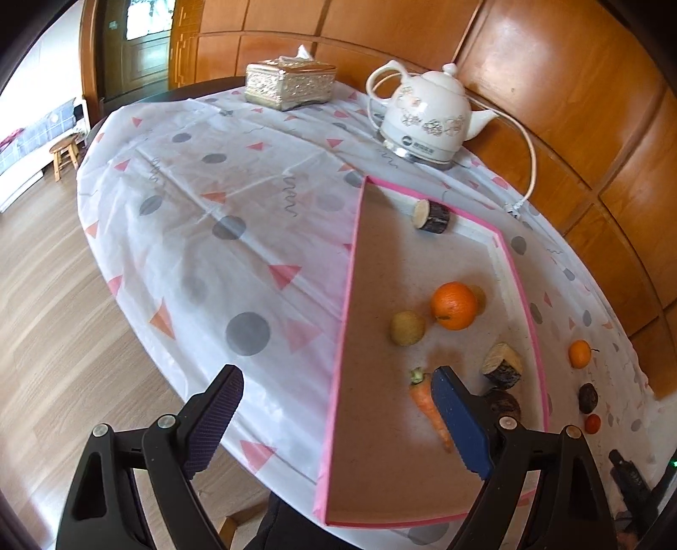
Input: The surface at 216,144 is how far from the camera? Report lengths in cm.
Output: It's about 29.1 centimetres away.
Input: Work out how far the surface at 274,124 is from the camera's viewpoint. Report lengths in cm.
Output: 35.5 centimetres, roughly.
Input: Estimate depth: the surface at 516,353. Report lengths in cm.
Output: The depth is 17.2 centimetres.
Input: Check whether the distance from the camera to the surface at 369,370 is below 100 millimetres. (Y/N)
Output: N
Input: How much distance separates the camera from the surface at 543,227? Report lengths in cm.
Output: Depth: 39.5 centimetres.
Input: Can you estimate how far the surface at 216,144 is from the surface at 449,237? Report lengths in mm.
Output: It's about 333 millimetres.
